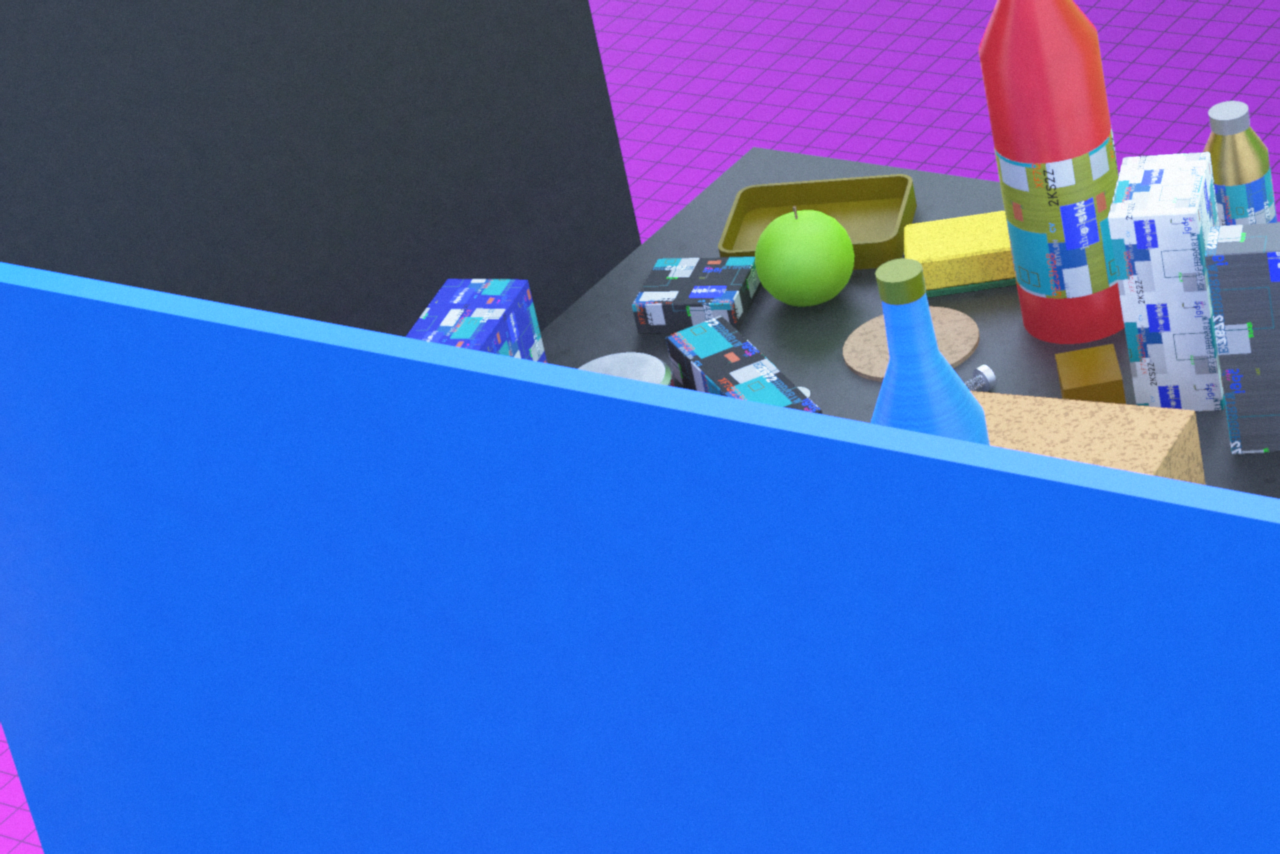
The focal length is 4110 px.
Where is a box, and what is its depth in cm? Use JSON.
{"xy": [696, 293], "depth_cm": 321.3}
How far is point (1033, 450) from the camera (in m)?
2.816
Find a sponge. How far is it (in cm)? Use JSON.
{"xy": [962, 253], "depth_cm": 317.2}
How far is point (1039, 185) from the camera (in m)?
3.024
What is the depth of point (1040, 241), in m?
3.051
